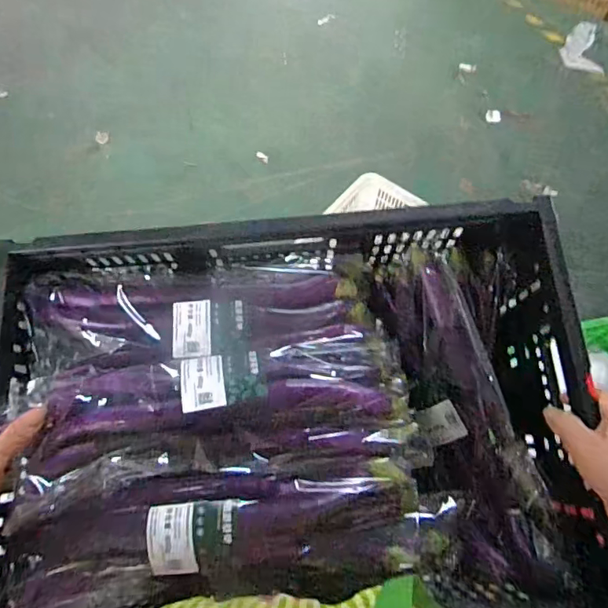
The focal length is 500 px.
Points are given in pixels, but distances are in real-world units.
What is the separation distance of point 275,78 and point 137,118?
75.5 cm

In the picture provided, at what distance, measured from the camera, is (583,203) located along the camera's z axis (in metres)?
2.21

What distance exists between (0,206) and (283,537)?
1951 millimetres

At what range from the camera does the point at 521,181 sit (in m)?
2.22

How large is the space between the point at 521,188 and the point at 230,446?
2081 millimetres

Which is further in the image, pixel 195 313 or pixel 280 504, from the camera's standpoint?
pixel 195 313

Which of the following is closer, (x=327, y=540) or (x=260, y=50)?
(x=327, y=540)

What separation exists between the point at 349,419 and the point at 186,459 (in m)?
0.16

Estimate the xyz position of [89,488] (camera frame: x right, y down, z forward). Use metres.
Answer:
(-0.203, 0.174, 0.475)

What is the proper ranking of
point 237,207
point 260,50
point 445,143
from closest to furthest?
point 237,207, point 445,143, point 260,50

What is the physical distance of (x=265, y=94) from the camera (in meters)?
2.49

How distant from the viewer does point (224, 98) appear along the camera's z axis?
2459 millimetres

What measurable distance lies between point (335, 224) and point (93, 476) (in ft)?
1.19

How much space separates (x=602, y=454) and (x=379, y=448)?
7.22 inches

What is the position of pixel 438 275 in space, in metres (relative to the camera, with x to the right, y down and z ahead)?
(0.159, -0.035, 0.598)

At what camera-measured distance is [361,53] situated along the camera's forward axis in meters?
2.60

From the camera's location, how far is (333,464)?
1.560ft

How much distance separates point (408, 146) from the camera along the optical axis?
2.25m

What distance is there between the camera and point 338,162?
2123 mm

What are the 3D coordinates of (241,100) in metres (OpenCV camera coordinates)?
(-0.311, -1.017, 2.448)

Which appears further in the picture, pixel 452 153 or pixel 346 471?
pixel 452 153

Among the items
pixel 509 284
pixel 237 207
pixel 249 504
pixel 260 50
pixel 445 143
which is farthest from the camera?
pixel 260 50

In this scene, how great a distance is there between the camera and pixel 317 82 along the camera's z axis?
8.258 ft
